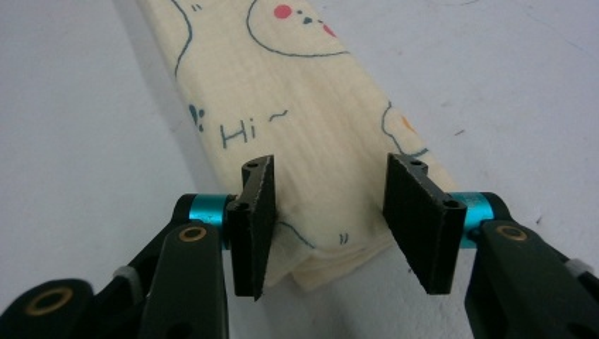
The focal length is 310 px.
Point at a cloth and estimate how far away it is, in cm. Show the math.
Pixel: (283, 96)
Opposite edges: (209, 152), (368, 78)
Apparent size = √((368 − 209)² + (152 − 78)²) = 175 px
Actual size ≈ 6.6 cm
Depth = focal length × actual size / apparent size = 310 × 6.6 / 175 = 11.7 cm
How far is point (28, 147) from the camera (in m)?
0.14
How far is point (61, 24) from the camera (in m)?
0.18
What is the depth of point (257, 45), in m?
0.14
